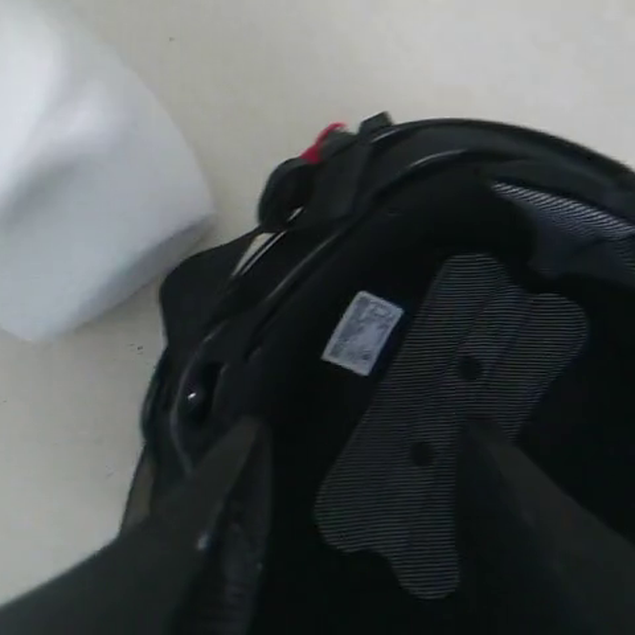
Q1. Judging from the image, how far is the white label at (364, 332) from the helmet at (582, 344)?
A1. I'd say 10.3 cm.

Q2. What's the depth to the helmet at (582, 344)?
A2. Looks like 30.4 cm.

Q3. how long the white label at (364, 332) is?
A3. Around 3.8 cm long.

